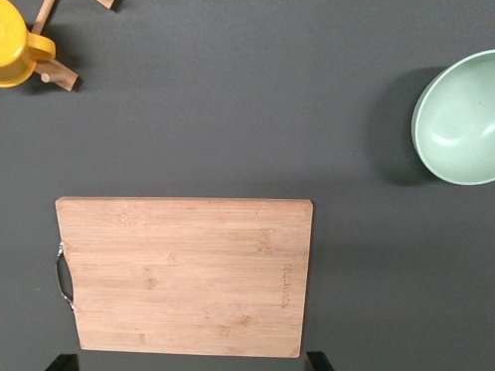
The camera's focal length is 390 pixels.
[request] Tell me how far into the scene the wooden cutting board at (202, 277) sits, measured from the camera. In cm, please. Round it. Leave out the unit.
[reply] 52
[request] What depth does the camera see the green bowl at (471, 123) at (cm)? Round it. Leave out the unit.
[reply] 43
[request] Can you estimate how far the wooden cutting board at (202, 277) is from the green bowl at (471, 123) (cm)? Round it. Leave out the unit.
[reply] 37
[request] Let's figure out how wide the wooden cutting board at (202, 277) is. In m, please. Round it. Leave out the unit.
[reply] 0.32
